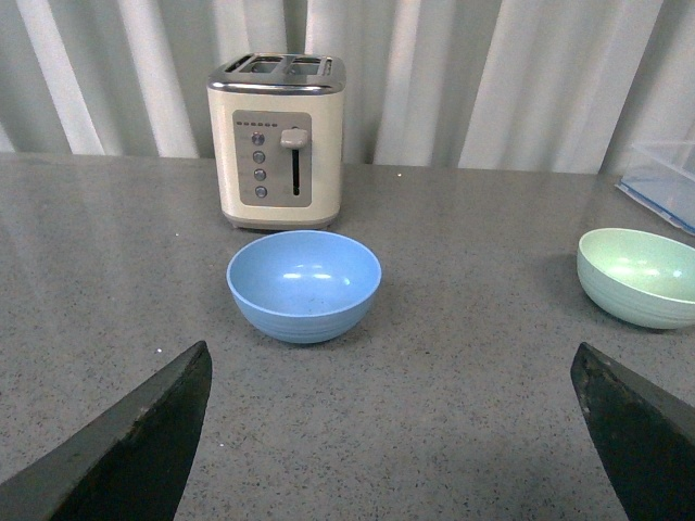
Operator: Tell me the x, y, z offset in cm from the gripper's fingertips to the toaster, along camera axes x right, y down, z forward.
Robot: [-8.5, -15.1, 36.8]
